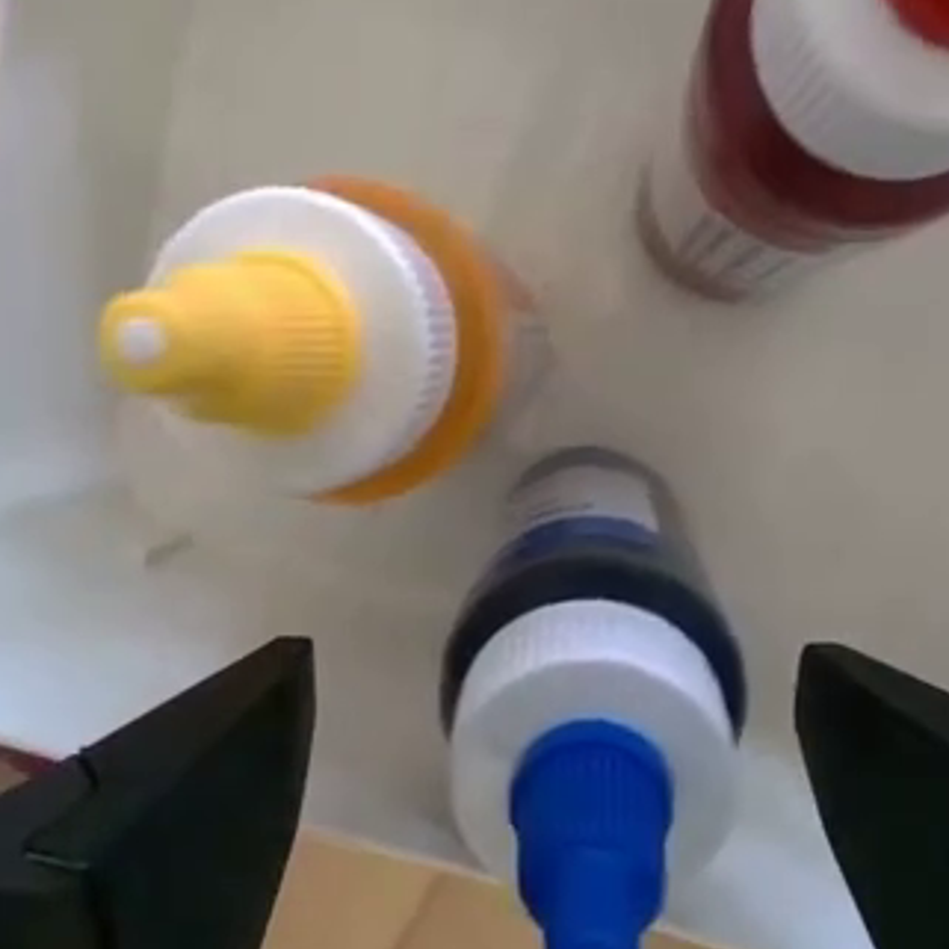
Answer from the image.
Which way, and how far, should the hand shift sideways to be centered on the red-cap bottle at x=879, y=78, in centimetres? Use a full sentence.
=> The TCP must translate sideways to align with the red-cap bottle at x=879, y=78, by 2.3 centimetres right.
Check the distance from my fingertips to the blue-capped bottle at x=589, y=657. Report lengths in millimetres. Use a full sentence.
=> Measured at the fingertips, my distance to the blue-capped bottle at x=589, y=657 is 26 millimetres.
